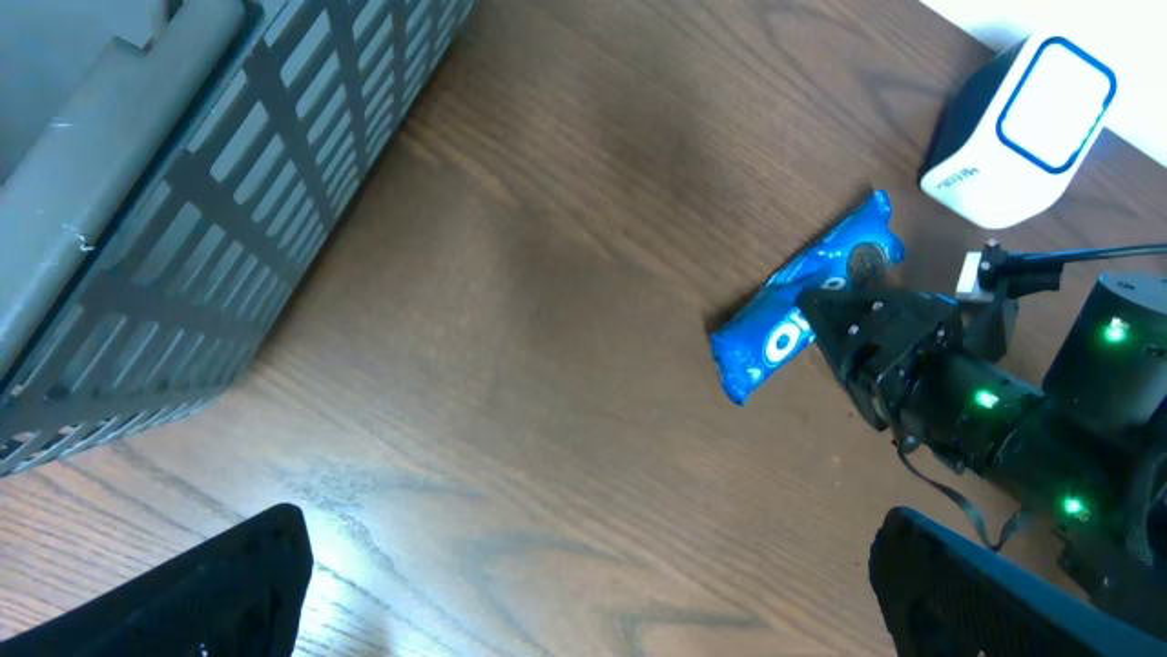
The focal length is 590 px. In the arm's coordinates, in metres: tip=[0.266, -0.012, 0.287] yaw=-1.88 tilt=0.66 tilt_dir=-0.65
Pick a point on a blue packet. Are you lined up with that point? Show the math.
Blue packet: at (768, 334)
Spot straight below the gripper: (468, 451)
Gap right in the image ≈ 0.195 m
Gap up in the image ≈ 0.078 m
Image right, in the arm's axes = (cos(yaw), sin(yaw)) = (cos(-1.88), sin(-1.88)) = (-0.304, -0.953)
Image up, in the arm's axes = (-sin(yaw), cos(yaw)) = (0.953, -0.304)
Move = gap right × image right + gap up × image up = 0.195 × (-0.304, -0.953) + 0.078 × (0.953, -0.304) = (0.015, -0.210) m
New position = tip + move = (0.266, -0.012) + (0.015, -0.210) = (0.281, -0.222) m
Distance to move = √(0.015² + (-0.210)²) = 0.211 m
Lined up (within 0.02 m)? 0.211 ≥ 0.02, so no
